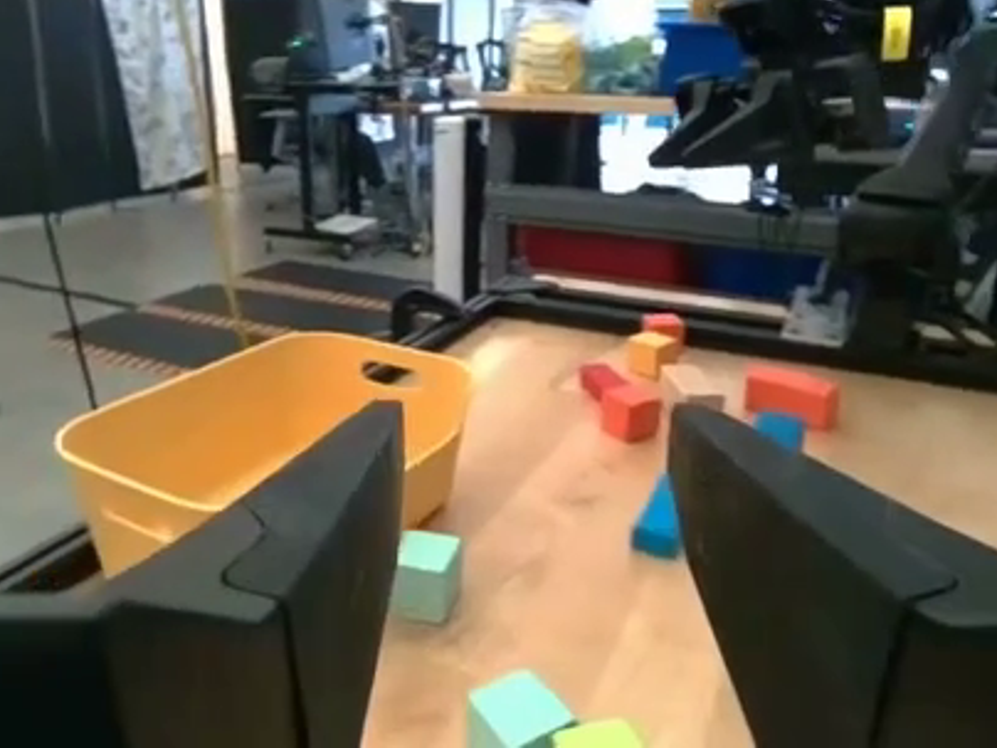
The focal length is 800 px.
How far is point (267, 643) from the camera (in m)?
0.055
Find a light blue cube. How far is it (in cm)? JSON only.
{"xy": [425, 588], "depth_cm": 37.3}
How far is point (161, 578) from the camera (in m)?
0.062
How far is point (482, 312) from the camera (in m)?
0.807
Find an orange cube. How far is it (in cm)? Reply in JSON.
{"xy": [788, 391], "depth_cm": 59.0}
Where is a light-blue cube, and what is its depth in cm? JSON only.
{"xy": [519, 714], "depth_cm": 28.8}
